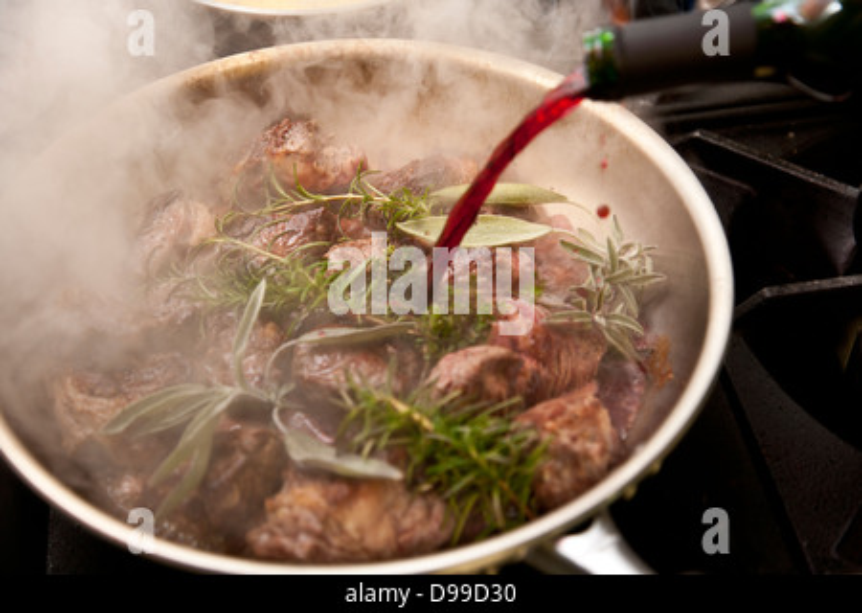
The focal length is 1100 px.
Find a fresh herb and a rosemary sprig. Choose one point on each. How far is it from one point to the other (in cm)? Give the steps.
Fresh herb: pixel (190, 414), depth ≈ 43.4 cm
Rosemary sprig: pixel (451, 451), depth ≈ 41.2 cm
Gap in the image plane ≈ 10.3 cm
Depth gap = 43.4 - 41.2 = 2.2 cm
Straight-line distance = sqrt(gap in the image plane^2 + depth gap^2) = sqrt(10.3^2 + 2.2^2) = 10.5 cm
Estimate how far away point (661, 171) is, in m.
0.501
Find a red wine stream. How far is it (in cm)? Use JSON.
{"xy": [510, 154], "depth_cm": 44.0}
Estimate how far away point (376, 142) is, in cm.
61.0
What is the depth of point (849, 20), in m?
0.370
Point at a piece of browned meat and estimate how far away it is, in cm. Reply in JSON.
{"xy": [349, 522], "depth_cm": 40.4}
